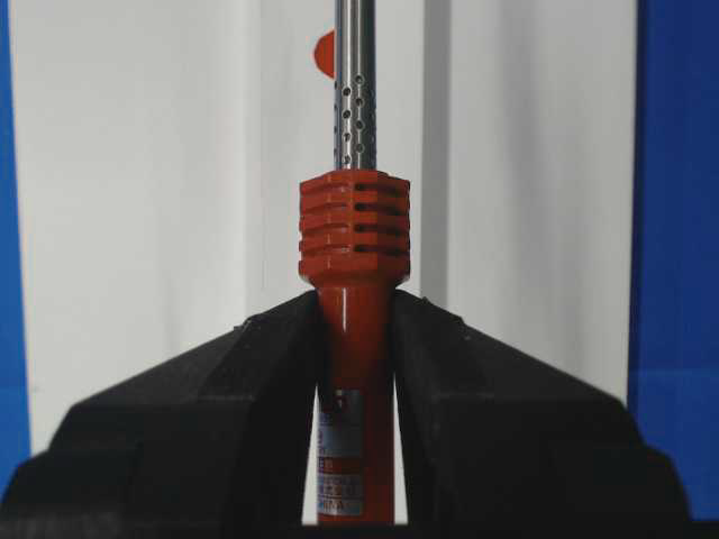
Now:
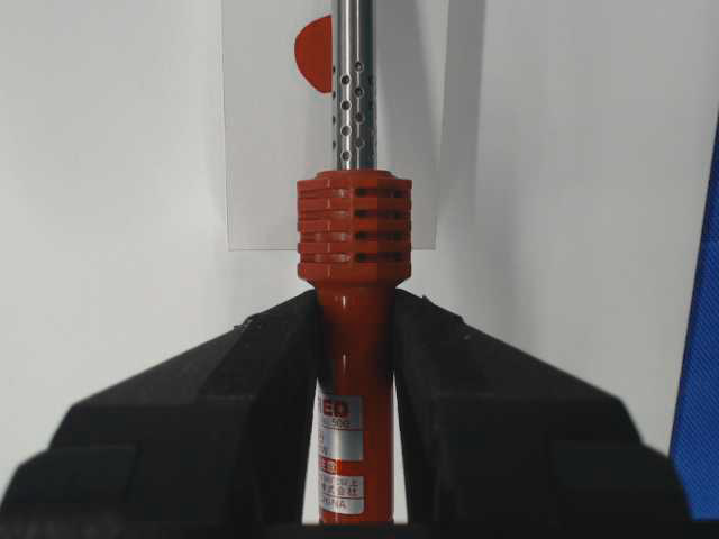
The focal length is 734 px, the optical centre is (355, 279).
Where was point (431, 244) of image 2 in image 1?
hidden
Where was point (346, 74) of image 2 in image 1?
moved
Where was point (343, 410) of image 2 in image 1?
moved
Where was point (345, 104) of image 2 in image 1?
moved
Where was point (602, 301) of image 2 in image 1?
hidden
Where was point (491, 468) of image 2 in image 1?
on the gripper
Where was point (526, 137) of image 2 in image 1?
[511, 294]
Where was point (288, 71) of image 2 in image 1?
hidden
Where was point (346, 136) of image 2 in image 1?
moved
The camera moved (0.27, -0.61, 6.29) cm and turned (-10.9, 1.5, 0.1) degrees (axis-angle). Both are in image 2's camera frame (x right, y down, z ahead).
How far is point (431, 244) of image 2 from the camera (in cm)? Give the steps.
Same point in image 1: hidden, so can't triangulate
Estimated depth ≈ 18.7 cm
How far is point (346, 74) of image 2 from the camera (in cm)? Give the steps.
Same point in image 1: it moved, so can't triangulate
Estimated depth ≈ 15.4 cm
